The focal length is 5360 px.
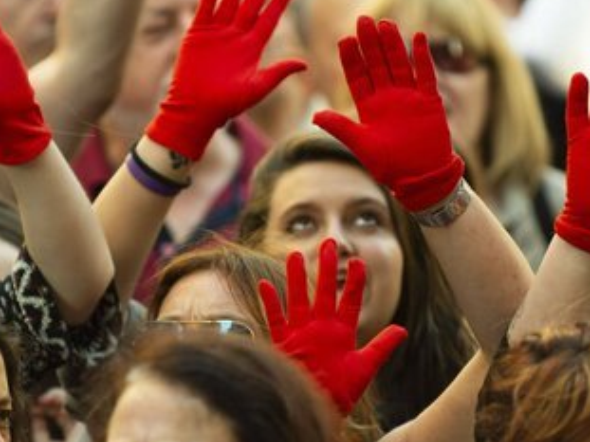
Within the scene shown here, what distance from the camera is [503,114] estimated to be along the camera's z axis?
1335cm

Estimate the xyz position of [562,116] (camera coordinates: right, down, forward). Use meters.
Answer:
(0.73, -0.29, 14.72)

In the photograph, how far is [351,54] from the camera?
8.82 m

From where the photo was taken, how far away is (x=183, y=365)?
708 cm

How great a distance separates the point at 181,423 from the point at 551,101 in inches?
324

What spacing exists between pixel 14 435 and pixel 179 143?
78 centimetres

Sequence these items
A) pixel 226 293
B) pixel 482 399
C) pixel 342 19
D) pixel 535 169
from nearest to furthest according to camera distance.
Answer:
pixel 482 399
pixel 226 293
pixel 535 169
pixel 342 19

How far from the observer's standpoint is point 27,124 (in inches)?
349

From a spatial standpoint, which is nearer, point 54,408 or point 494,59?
point 54,408

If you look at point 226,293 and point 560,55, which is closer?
point 226,293

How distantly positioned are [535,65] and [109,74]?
4919 mm

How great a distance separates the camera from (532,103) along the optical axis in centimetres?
1350

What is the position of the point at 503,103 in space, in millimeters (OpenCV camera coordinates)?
(521, -294, 13391)

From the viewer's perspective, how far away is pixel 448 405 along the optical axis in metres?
8.75

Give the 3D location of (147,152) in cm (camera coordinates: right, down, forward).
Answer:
(-26, -12, 935)

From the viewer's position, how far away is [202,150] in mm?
9468

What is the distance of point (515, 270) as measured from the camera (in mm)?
8692

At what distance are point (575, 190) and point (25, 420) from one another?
1125 mm

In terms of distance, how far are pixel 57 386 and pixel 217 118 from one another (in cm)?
82

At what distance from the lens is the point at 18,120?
8.84 meters

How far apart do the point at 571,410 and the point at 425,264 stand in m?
3.05

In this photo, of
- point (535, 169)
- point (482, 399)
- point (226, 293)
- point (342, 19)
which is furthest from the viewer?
point (342, 19)
